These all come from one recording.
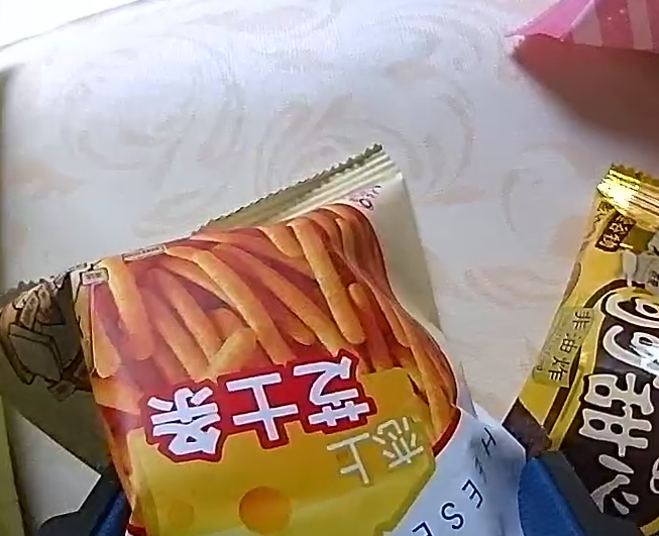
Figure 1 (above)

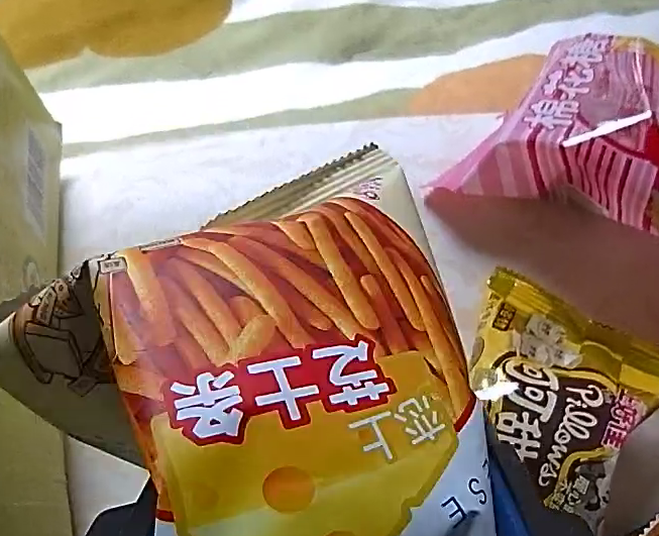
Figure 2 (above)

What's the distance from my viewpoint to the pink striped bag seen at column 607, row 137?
211mm.
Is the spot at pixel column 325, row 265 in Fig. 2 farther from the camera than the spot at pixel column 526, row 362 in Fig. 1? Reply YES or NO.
NO.
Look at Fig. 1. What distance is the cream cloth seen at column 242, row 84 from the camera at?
163mm.
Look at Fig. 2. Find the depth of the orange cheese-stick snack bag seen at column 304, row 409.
93mm.
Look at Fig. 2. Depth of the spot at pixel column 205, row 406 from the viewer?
91mm.
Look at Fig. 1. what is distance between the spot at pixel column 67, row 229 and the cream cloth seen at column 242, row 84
61mm.
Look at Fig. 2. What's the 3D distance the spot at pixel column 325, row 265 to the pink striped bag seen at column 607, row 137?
154mm.
